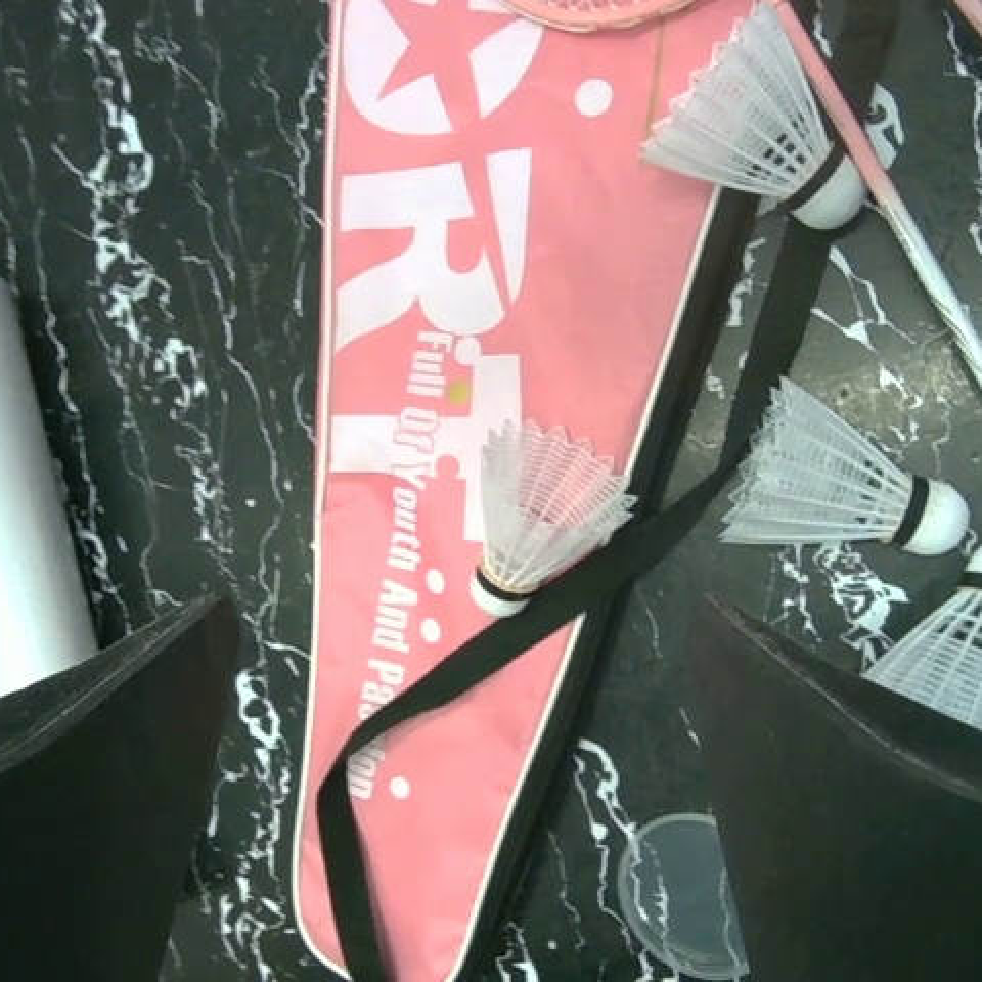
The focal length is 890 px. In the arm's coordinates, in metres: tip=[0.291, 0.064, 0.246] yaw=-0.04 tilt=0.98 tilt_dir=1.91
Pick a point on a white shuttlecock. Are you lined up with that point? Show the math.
White shuttlecock: pixel (559, 502)
Where the gripper would land if lowered vertically: (743, 560)
Error right in the picture ~ -0.067 m
Error up in the picture ~ 0.022 m
Picture right, in the arm's axes = (cos(yaw), sin(yaw)) = (cos(-0.04), sin(-0.04)) = (0.999, -0.040)
Picture up, in the arm's axes = (-sin(yaw), cos(yaw)) = (0.040, 0.999)
Move = error right * picture right + error up * picture up = -0.067 * (0.999, -0.040) + 0.022 * (0.040, 0.999) = (-0.066, 0.025) m
Goal = tip + move = (0.291, 0.064) + (-0.066, 0.025) = (0.225, 0.089) m
Distance to move = sqrt((-0.066)**2 + 0.025**2) = 0.071 m
Lined up (within 0.02 m)? 0.071 >= 0.02, so no
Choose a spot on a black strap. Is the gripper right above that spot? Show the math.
Black strap: pixel (643, 541)
Where the gripper would land if lowered vertically: (743, 560)
Error right in the picture ~ -0.039 m
Error up in the picture ~ 0.006 m
Picture right, in the arm's axes = (cos(yaw), sin(yaw)) = (cos(-0.04), sin(-0.04)) = (0.999, -0.040)
Picture up, in the arm's axes = (-sin(yaw), cos(yaw)) = (0.040, 0.999)
Move = error right * picture right + error up * picture up = -0.039 * (0.999, -0.040) + 0.006 * (0.040, 0.999) = (-0.039, 0.008) m
Goal = tip + move = (0.291, 0.064) + (-0.039, 0.008) = (0.252, 0.072) m
Distance to move = sqrt((-0.039)**2 + 0.008**2) = 0.040 m
Lined up (within 0.02 m)? 0.040 >= 0.02, so no
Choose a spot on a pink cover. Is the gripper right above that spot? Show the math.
Pink cover: pixel (512, 246)
Where the gripper would land if lowered vertically: (743, 560)
Error right in the picture ~ -0.094 m
Error up in the picture ~ 0.133 m
Picture right, in the arm's axes = (cos(yaw), sin(yaw)) = (cos(-0.04), sin(-0.04)) = (0.999, -0.040)
Picture up, in the arm's axes = (-sin(yaw), cos(yaw)) = (0.040, 0.999)
Move = error right * picture right + error up * picture up = -0.094 * (0.999, -0.040) + 0.133 * (0.040, 0.999) = (-0.089, 0.137) m
Goal = tip + move = (0.291, 0.064) + (-0.089, 0.137) = (0.202, 0.201) m
Distance to move = sqrt((-0.089)**2 + 0.137**2) = 0.163 m
Lined up (within 0.02 m)? 0.163 >= 0.02, so no
